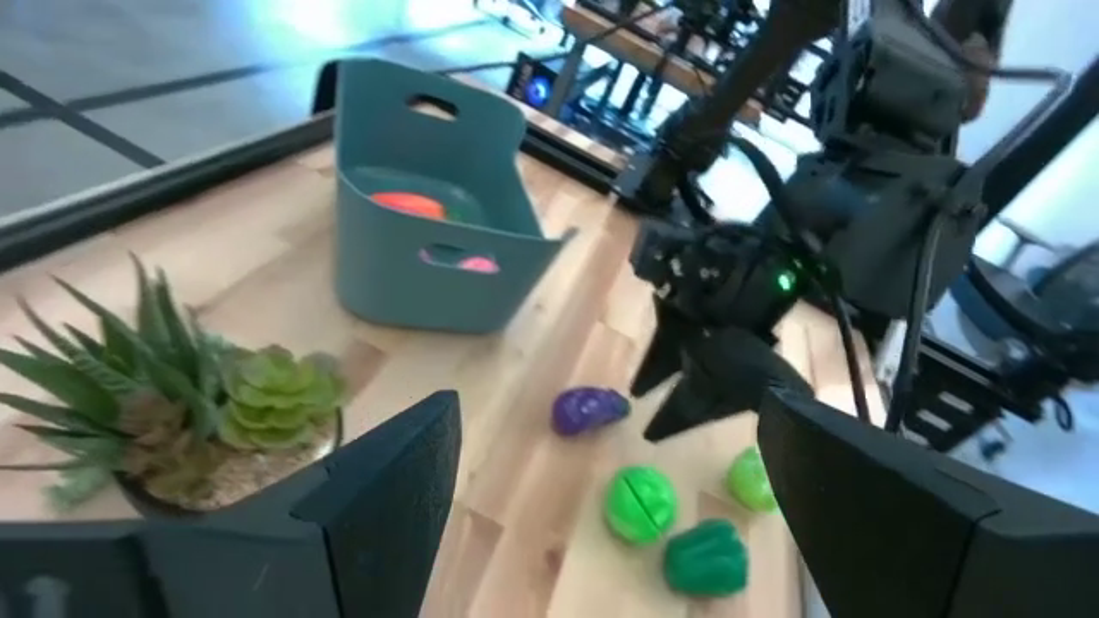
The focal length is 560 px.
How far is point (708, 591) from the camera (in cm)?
35.9
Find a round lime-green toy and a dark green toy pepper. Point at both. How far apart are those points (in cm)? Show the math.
Round lime-green toy: at (643, 503), depth ≈ 36.7 cm
Dark green toy pepper: at (704, 551), depth ≈ 36.4 cm
Offset in the image plane ≈ 5.1 cm
Depth offset = 36.7 - 36.4 = 0.3 cm
Distance = sqrt(offset in the image plane^2 + depth offset^2) = sqrt(5.1^2 + 0.3^2) = 5.1 cm
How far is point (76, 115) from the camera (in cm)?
181.7
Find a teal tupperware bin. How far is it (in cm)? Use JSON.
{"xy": [437, 275], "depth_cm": 41.2}
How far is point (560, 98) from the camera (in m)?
2.17
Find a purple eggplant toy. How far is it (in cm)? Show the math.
Position in the image: (589, 405)
Opposite edges: (581, 387), (595, 427)
Size in pixels = sqrt((595 - 581)^2 + (427 - 387)^2) = 42 px
True size ≈ 3.3 cm
Distance = focal length * true size / size in pixels = 560 * 3.3 / 42 = 44.0 cm
